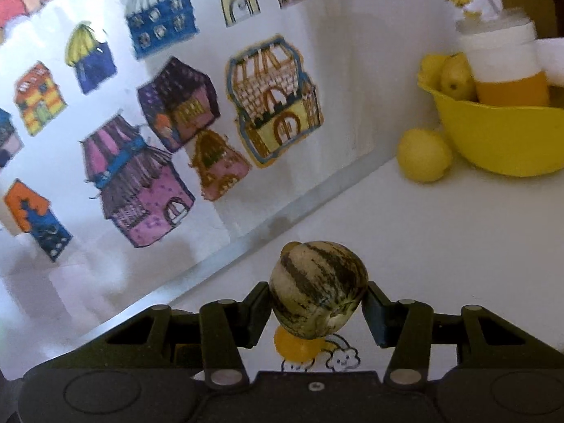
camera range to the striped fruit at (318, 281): 0.118 metres.
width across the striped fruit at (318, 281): 0.038 metres.
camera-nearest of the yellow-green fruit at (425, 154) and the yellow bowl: The yellow bowl.
